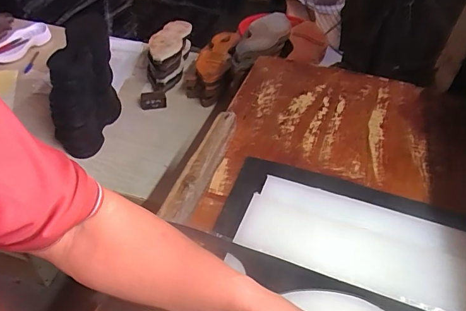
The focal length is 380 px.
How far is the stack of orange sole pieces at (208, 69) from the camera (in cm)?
116.9
